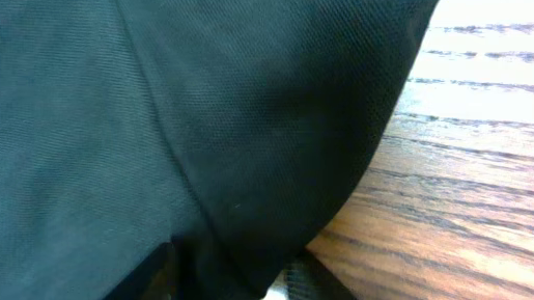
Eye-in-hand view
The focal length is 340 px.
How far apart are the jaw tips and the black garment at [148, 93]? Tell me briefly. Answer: About 5.7 cm from the black garment at [148, 93].
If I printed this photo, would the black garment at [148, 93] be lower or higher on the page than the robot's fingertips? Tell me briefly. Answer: In the photo, the black garment at [148, 93] appears higher than the robot's fingertips.
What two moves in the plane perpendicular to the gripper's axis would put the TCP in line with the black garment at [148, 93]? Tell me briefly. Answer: You'd move 2.6 cm left and 4.0 cm up.
